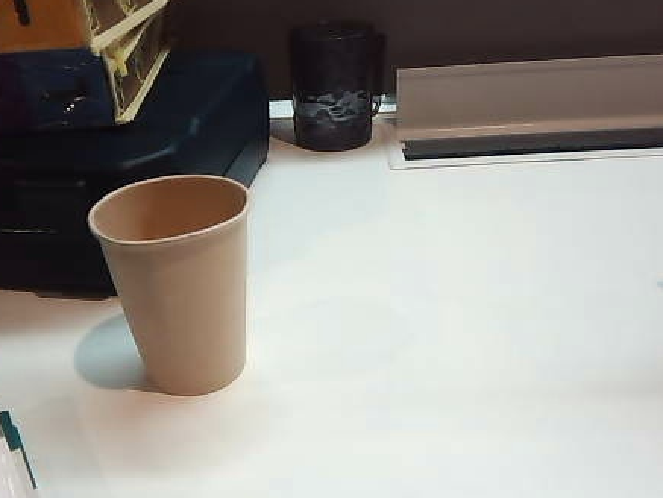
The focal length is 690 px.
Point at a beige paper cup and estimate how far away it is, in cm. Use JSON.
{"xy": [176, 283], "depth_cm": 30.6}
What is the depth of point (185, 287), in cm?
30.9
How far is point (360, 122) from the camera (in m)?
0.632
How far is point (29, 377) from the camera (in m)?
0.371
